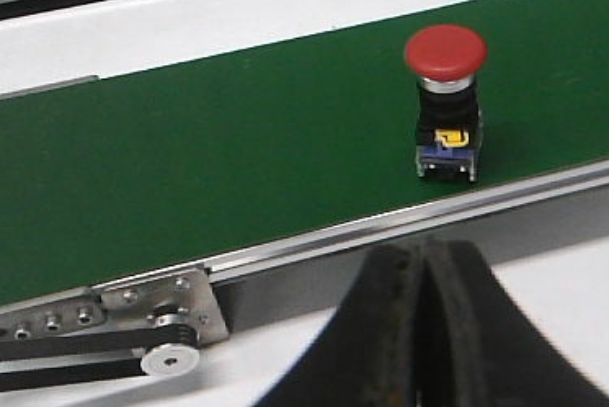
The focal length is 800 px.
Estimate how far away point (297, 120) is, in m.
0.45
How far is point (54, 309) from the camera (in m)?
0.38
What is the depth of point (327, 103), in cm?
45.6
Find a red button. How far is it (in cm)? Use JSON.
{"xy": [443, 51], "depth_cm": 35.4}
